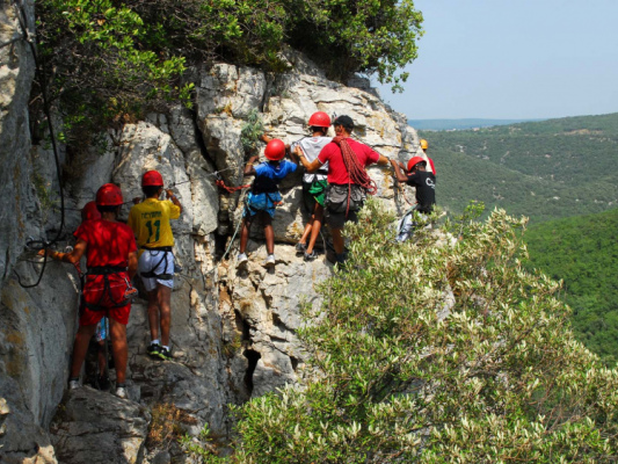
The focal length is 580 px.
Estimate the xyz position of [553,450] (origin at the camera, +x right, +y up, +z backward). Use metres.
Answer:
(2.41, -2.16, -5.83)

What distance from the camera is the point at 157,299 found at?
8420 mm

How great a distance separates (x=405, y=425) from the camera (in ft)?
18.8

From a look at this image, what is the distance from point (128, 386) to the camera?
7700 millimetres

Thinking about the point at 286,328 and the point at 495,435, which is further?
the point at 286,328

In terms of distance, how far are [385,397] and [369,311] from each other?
964 millimetres

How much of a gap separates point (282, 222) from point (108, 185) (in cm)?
381

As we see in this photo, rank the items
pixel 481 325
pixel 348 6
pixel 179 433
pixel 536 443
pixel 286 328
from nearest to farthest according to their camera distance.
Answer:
1. pixel 536 443
2. pixel 481 325
3. pixel 179 433
4. pixel 286 328
5. pixel 348 6

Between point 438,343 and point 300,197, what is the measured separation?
16.1 feet

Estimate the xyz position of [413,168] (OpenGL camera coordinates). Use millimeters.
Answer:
(1883, 1143, -10590)

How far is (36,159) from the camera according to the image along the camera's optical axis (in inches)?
287

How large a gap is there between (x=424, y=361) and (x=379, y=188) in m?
5.14

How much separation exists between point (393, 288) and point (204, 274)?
4380mm

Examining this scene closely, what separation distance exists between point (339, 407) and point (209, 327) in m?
3.74

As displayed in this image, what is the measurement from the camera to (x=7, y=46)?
4.50 m

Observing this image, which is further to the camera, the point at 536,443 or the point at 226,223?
the point at 226,223

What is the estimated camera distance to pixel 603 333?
4401 cm

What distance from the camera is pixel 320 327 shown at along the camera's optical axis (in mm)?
6514

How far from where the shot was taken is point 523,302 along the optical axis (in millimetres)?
6559

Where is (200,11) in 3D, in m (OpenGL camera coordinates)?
(-1.85, 3.74, -9.79)

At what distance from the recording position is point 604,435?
6295 mm

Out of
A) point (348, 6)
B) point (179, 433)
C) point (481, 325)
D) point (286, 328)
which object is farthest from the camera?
point (348, 6)

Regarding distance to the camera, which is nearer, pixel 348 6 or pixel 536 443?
pixel 536 443
